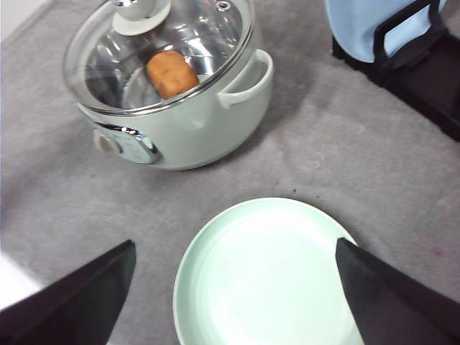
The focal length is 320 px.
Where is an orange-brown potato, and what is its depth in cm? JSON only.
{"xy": [169, 73], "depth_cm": 40.8}
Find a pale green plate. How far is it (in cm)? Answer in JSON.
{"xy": [257, 279], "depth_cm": 34.8}
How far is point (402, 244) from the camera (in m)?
0.338
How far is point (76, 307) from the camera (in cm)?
8.5
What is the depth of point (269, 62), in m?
0.345
